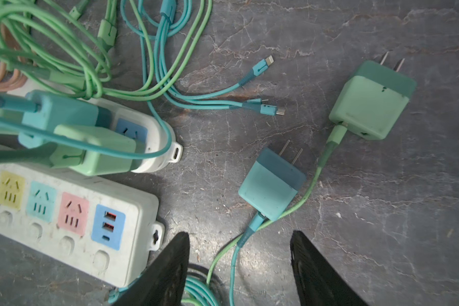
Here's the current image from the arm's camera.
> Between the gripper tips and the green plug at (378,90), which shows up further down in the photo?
The gripper tips.
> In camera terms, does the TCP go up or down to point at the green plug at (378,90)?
up
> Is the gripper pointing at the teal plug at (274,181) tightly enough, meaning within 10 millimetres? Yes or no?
No.
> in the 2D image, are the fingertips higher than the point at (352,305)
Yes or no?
Yes.
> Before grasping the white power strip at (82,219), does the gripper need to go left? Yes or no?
Yes.
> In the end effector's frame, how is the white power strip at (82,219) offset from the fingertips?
160 millimetres to the left, 48 millimetres down, 60 millimetres forward.
